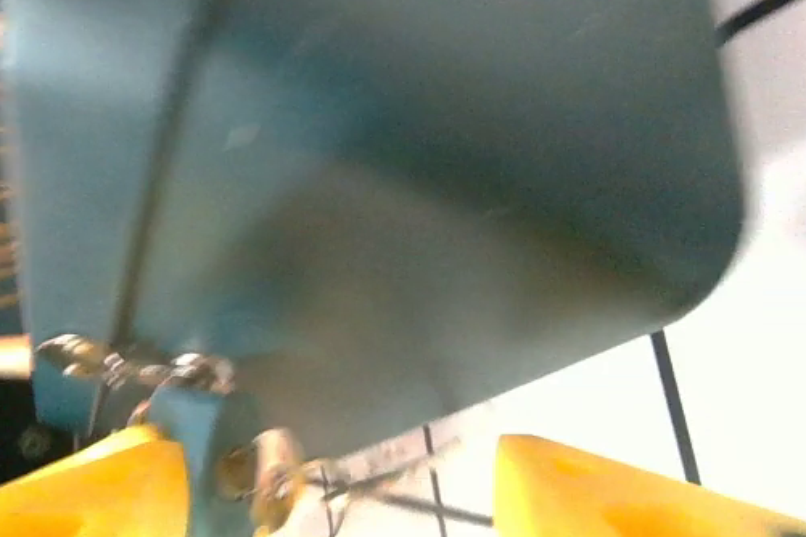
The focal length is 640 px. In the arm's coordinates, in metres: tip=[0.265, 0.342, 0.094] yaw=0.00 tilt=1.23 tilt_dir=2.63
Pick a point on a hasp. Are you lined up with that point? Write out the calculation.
Hasp: pixel (193, 370)
Where the gripper would land, going straight down: (712, 408)
Error right in the picture ≈ -0.021 m
Error up in the picture ≈ 0.013 m
Picture right, in the arm's axes = (cos(yaw), sin(yaw)) = (cos(0.00), sin(0.00)) = (1.000, 0.000)
Picture up, in the arm's axes = (-sin(yaw), cos(yaw)) = (0.000, 1.000)
Move = error right · picture right + error up · picture up = -0.021 · (1.000, 0.000) + 0.013 · (0.000, 1.000) = (-0.021, 0.013) m
Target = tip + move = (0.265, 0.342) + (-0.021, 0.013) = (0.244, 0.355) m
Length of the move = √((-0.021)² + 0.013²) = 0.025 m
Lined up (within 0.02 m)? 0.025 ≥ 0.02, so no
